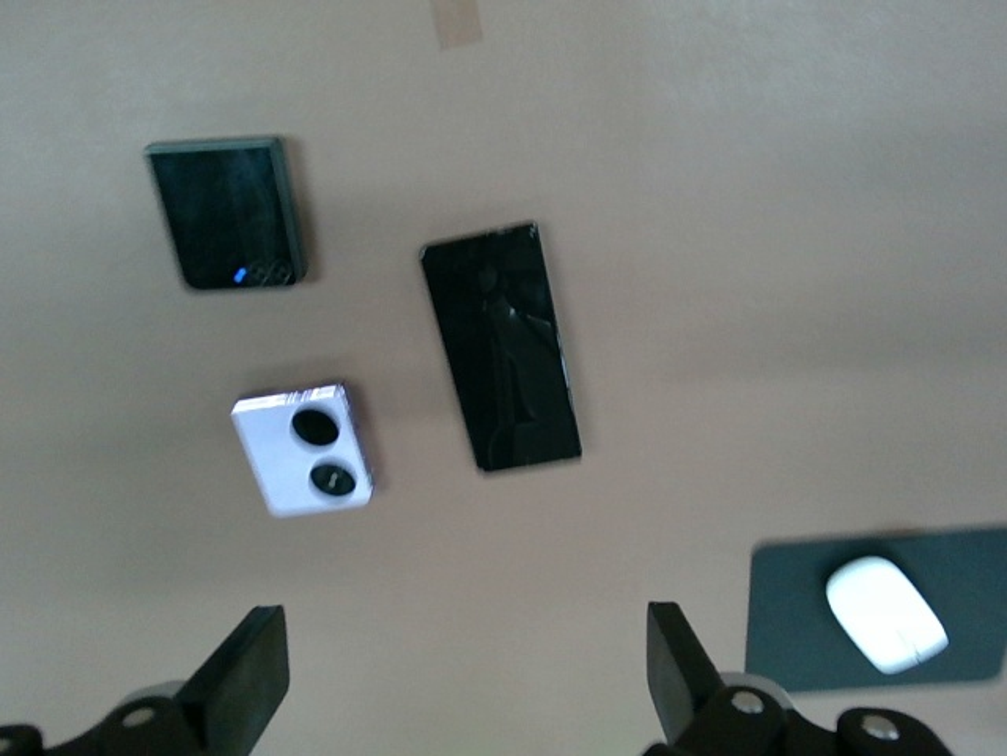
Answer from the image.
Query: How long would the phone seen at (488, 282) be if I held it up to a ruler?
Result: In the real world, the longest dimension of the phone seen at (488, 282) is about 15.6 cm.
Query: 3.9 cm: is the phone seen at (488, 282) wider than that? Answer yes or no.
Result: yes
